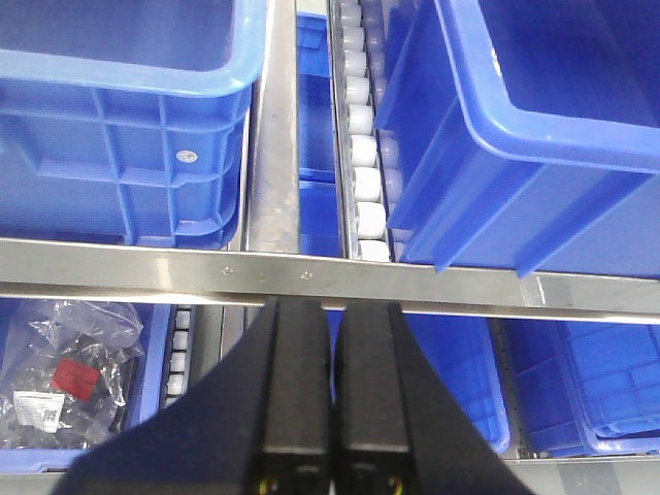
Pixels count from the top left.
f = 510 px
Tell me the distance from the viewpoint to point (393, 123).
That's 40.6 cm.
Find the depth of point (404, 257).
Estimated at 36.1 cm.
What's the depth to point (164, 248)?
Roughly 32.4 cm from the viewpoint.
